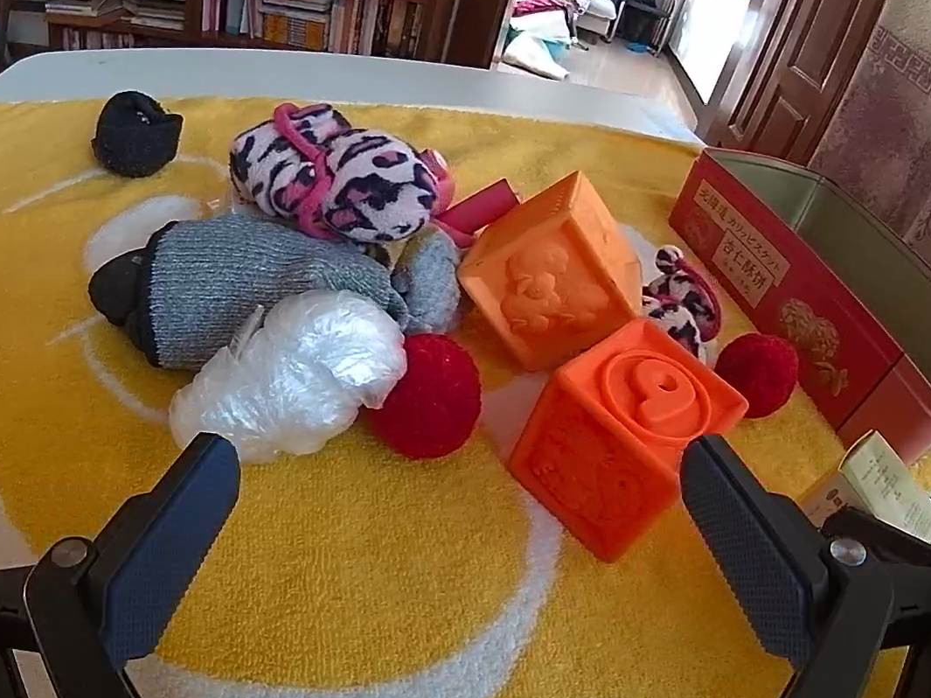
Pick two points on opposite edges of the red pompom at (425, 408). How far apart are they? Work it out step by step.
Physical span: about 4.1 cm
Edges: (400, 453), (461, 347)
Apparent span = sqrt((461 - 400)^2 + (453 - 347)^2) = 122 px
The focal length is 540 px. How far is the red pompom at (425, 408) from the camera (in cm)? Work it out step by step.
Distance from the camera = focal length * physical span / apparent span = 540 * 4.1 / 122 = 18.1 cm
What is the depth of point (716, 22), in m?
3.376
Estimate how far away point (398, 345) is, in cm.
15.6
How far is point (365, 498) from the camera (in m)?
0.165
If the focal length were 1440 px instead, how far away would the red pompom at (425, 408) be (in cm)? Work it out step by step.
Distance from the camera = focal length * physical span / apparent span = 1440 * 4.1 / 122 = 48.4 cm
